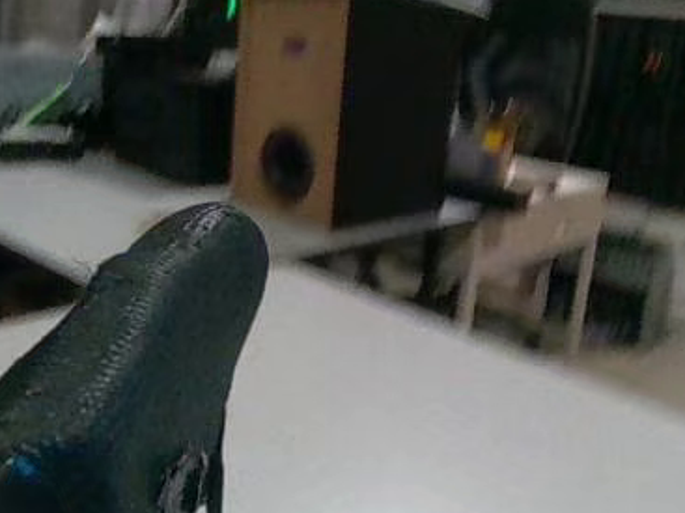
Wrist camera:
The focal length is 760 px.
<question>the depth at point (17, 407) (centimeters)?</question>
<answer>6.4 centimeters.</answer>
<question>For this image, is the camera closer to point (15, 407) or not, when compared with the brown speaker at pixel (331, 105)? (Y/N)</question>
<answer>Y.</answer>
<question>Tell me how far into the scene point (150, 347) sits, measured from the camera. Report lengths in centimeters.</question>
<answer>7.1 centimeters.</answer>
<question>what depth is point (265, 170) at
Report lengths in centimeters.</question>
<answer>112.1 centimeters.</answer>
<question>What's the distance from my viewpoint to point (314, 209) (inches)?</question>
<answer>41.8 inches.</answer>
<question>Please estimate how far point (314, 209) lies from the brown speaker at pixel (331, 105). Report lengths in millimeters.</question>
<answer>148 millimeters.</answer>
